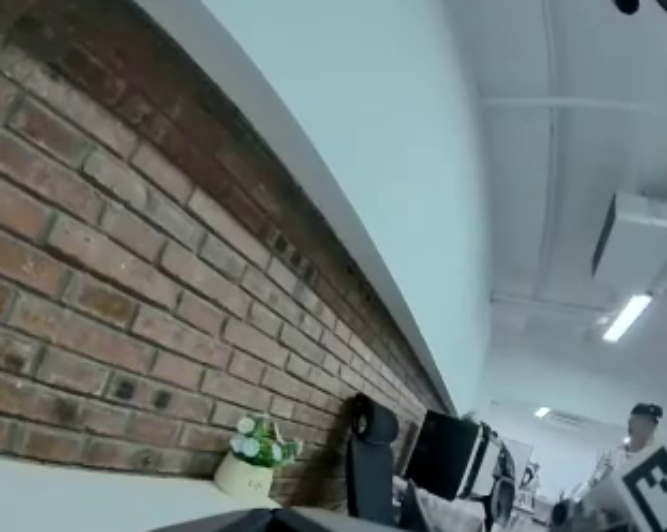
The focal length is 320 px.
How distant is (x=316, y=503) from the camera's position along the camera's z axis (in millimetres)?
964

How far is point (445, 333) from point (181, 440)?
56.23 inches

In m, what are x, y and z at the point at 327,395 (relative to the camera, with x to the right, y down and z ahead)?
(-0.010, 0.401, 0.958)

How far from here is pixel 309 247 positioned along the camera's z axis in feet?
2.745

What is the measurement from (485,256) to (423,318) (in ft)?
5.228

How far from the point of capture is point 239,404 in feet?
2.094

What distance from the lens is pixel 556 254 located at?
269.3cm

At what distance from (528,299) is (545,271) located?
0.425 m

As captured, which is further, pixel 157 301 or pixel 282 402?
pixel 282 402

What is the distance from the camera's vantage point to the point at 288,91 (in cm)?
51.9

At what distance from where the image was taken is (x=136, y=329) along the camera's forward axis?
0.440 m

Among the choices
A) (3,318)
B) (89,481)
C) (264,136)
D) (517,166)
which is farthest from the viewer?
(517,166)

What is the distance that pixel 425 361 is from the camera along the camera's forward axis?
1.625 m

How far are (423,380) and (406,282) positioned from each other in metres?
1.120

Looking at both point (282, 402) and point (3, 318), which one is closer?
point (3, 318)

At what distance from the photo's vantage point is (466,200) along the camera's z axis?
170.8 centimetres

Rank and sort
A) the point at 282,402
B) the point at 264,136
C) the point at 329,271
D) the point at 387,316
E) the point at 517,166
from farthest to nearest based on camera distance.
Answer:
the point at 517,166, the point at 387,316, the point at 329,271, the point at 282,402, the point at 264,136

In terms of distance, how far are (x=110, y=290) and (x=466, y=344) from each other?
2.383m

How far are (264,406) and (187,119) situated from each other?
2.082 ft

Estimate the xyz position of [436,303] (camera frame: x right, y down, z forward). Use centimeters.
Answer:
(44.5, 15.1, 140.6)

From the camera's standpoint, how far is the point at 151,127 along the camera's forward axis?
0.461 m

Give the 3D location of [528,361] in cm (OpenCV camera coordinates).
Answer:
(246.7, 106.4, 377.1)

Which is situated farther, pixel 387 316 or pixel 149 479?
pixel 387 316
